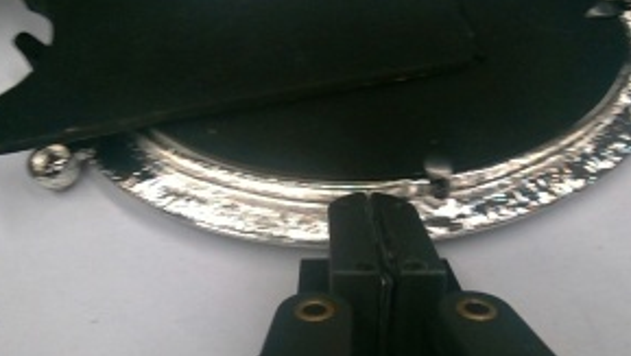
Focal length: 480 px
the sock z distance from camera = No sock in view
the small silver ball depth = 0.121 meters
